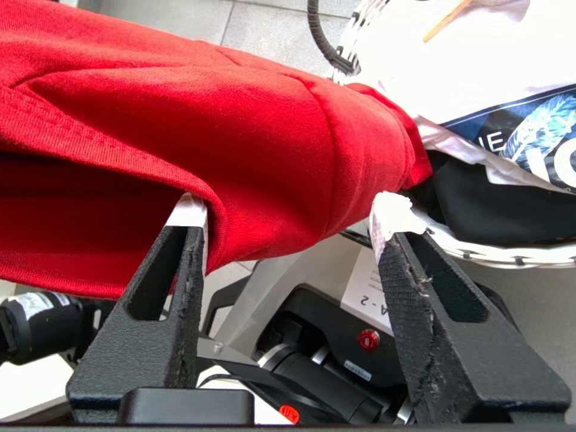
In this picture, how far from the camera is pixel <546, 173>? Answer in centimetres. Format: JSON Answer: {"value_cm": 35.9}
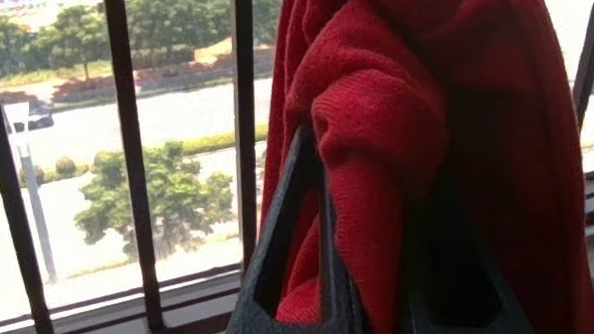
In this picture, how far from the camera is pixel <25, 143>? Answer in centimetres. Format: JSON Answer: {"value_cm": 66.3}
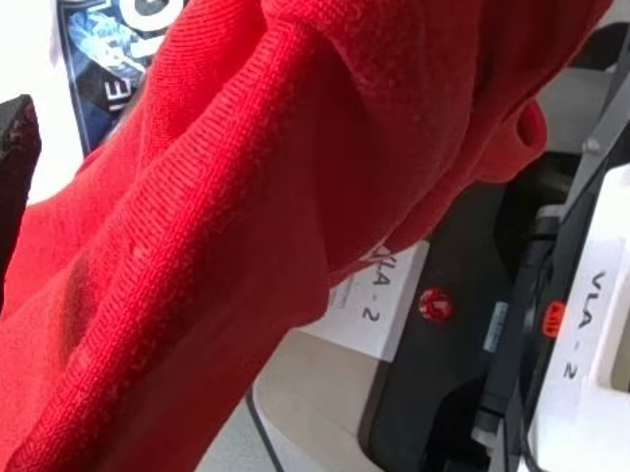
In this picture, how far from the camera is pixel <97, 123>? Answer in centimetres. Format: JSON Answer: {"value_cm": 59.6}
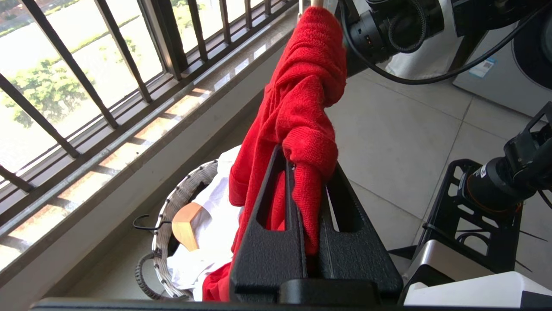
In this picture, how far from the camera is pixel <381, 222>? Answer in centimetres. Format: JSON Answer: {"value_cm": 102.6}
